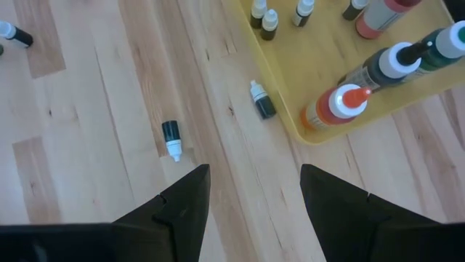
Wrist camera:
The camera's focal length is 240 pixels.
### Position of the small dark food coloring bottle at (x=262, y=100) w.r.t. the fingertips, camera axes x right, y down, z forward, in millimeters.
24, -56, 167

